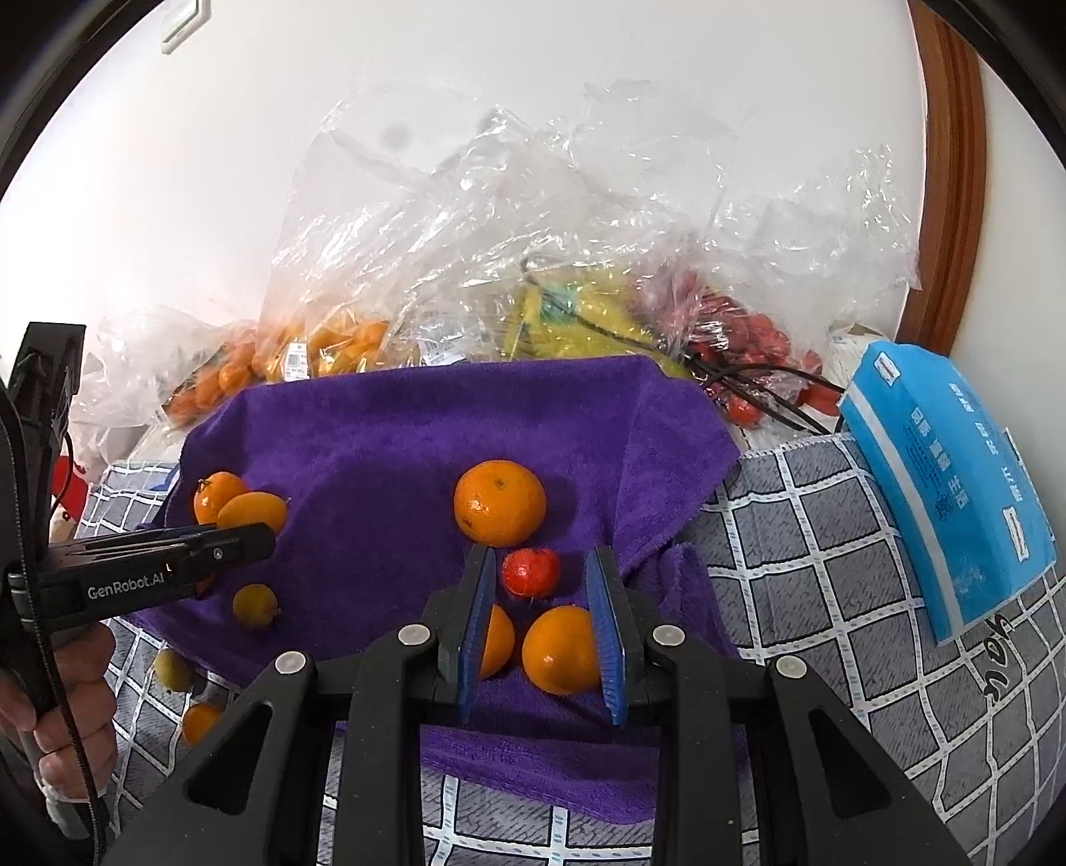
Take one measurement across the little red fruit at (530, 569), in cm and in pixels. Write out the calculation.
Real size: about 2.1 cm
Edges: (530, 548), (530, 599)
Size in pixels = 599 - 548 = 51 px
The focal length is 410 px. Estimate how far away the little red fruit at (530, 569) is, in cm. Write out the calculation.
Distance from the camera = focal length * real size / size in pixels = 410 * 2.1 / 51 = 16.9 cm
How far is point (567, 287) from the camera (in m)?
0.254
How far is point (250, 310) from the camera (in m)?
0.386
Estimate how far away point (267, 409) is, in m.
0.277
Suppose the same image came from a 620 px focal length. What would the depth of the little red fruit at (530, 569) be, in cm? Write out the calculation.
Distance from the camera = focal length * real size / size in pixels = 620 * 2.1 / 51 = 25.5 cm
